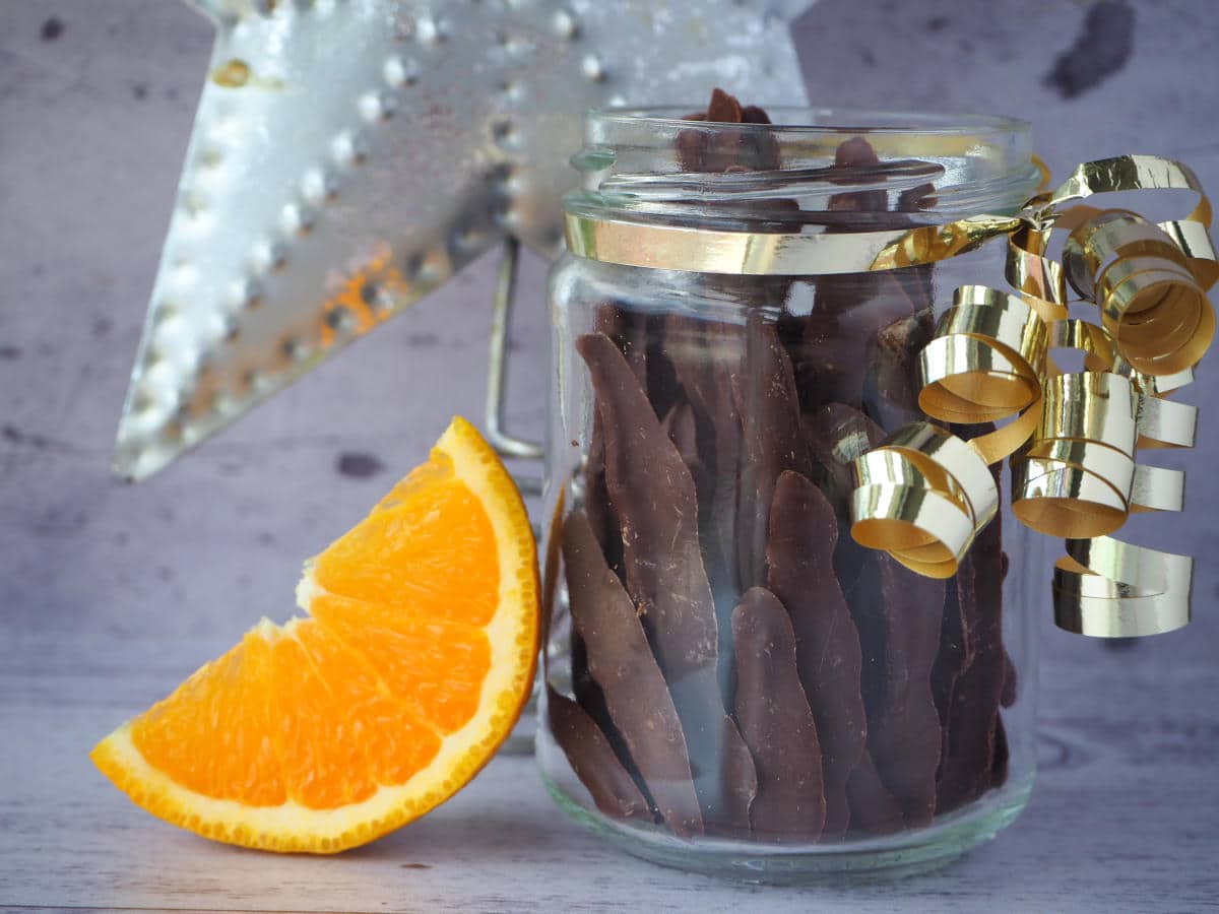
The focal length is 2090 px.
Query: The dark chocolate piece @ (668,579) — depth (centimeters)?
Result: Around 31 cm.
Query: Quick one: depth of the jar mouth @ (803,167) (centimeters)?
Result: The jar mouth @ (803,167) sits about 30 cm away.
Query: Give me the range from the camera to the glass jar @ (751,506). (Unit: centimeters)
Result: About 30 cm from the camera.
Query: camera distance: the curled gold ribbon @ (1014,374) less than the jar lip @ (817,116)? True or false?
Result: true
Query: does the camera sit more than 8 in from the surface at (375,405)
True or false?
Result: true
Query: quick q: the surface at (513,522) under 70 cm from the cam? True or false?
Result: true
